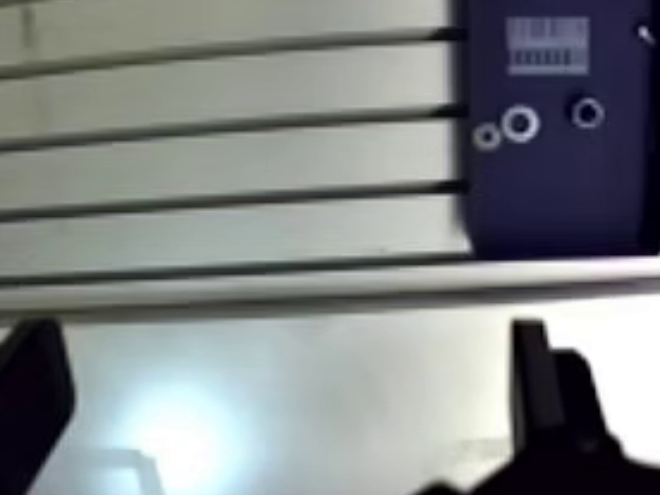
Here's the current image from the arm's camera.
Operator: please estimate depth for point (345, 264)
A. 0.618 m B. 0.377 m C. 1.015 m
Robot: A
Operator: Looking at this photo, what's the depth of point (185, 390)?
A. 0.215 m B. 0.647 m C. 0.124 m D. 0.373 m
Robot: B
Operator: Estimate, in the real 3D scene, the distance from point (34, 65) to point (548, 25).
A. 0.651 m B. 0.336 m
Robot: B
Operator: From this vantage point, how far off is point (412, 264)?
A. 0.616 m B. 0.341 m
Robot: A
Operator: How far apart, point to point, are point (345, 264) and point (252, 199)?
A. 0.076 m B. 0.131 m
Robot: A
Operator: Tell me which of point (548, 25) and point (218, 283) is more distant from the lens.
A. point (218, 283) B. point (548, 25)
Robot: A
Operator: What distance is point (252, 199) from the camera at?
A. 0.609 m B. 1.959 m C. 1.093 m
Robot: A
